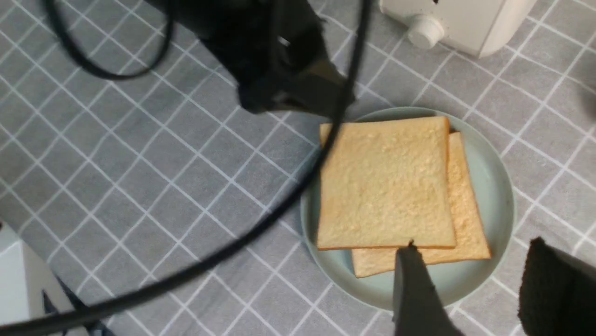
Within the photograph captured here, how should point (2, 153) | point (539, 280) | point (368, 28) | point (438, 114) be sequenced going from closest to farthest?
1. point (539, 280)
2. point (438, 114)
3. point (368, 28)
4. point (2, 153)

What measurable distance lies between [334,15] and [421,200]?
0.23m

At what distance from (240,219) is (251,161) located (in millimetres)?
61

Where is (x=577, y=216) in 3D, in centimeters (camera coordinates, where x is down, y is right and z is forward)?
(3.6, 23.8, 37.4)

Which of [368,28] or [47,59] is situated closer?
[368,28]

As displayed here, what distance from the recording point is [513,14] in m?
0.34

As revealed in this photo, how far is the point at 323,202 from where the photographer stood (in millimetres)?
378

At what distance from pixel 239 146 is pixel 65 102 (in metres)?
0.22

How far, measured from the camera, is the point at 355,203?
37.3cm

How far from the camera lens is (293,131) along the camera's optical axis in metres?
0.44

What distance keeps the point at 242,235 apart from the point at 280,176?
7.0 centimetres

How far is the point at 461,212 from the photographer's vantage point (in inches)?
14.66

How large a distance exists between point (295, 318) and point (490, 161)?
0.748 ft

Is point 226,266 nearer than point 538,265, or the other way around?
point 538,265

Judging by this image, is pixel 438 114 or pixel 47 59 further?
pixel 47 59

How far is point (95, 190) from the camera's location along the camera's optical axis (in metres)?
0.46

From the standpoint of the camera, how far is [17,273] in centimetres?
47.0

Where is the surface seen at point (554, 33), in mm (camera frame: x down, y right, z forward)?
(-141, 247, 422)

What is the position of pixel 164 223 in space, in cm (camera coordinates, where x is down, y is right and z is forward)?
(4.9, -14.6, 43.4)

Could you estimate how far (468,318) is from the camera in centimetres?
36.7

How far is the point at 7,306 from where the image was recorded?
1.533 feet

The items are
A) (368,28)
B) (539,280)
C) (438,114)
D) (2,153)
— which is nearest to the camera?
(539,280)

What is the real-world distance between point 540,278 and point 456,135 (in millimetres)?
306
